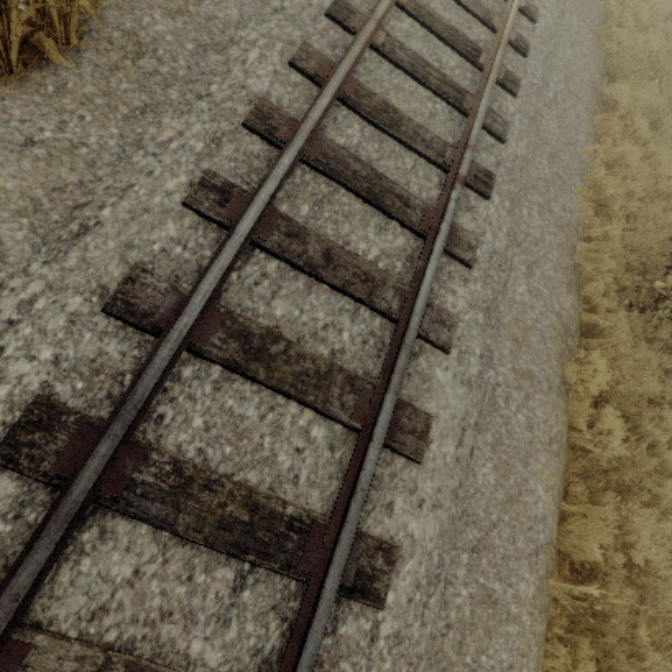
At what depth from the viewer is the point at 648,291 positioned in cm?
650

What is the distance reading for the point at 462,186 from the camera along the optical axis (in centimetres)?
506

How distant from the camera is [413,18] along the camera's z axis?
19.8ft

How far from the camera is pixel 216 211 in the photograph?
412 cm

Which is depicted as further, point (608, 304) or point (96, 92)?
point (608, 304)

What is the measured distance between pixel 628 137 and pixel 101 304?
347 inches

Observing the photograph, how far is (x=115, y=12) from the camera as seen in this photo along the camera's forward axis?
15.3 ft

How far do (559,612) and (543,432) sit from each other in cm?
149

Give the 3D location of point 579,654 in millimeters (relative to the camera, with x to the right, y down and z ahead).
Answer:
(2204, 2835, 4804)

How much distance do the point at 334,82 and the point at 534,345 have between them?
330 cm

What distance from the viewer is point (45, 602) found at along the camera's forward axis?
312 cm

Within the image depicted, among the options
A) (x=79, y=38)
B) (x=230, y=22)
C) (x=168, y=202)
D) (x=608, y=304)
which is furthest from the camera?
(x=608, y=304)

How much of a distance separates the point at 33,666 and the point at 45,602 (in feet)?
0.88

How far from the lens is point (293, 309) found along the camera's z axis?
4.17m

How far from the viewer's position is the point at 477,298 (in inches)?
196

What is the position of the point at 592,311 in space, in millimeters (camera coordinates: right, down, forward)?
(3339, -317, 6446)

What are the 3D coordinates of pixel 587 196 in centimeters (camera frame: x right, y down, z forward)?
(347, -192, 668)

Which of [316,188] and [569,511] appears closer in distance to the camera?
[316,188]

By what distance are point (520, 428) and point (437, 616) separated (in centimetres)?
174

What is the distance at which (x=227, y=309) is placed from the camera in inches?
154

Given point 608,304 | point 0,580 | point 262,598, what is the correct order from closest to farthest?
point 0,580
point 262,598
point 608,304

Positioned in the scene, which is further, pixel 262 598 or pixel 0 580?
pixel 262 598

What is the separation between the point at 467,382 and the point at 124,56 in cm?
404
